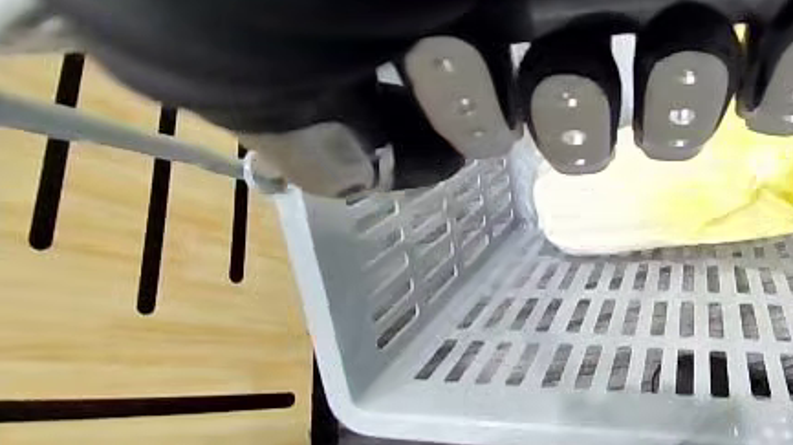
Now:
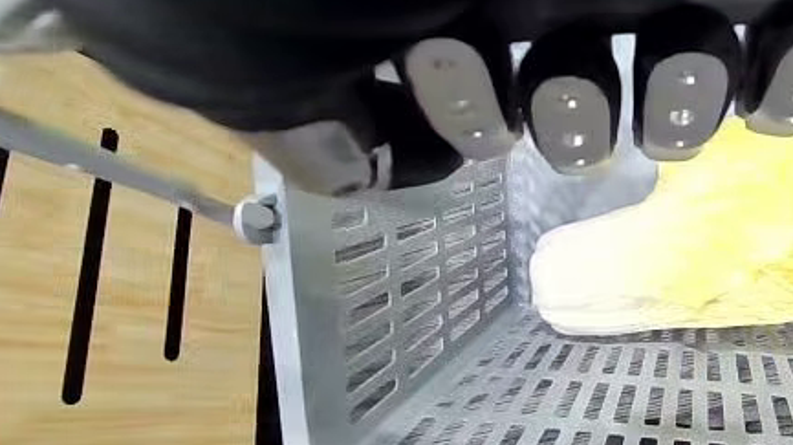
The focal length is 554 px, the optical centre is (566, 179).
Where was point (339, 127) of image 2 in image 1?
on the gripper
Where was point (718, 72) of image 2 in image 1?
on the gripper
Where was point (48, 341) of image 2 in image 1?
[125, 256]
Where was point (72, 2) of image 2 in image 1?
on the gripper
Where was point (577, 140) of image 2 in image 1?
on the gripper
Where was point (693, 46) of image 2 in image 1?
on the gripper
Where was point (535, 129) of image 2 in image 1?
on the gripper
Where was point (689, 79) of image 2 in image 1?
on the gripper
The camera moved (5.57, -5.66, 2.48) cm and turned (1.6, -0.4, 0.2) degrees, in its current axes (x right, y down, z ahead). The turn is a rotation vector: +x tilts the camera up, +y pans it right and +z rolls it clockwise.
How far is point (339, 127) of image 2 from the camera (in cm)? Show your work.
Match in image 1: it moves with the camera, so can't triangulate
Depth by eye ≈ 8.3 cm
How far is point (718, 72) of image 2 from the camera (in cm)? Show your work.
Match in image 1: it moves with the camera, so can't triangulate
Depth by eye ≈ 8.0 cm
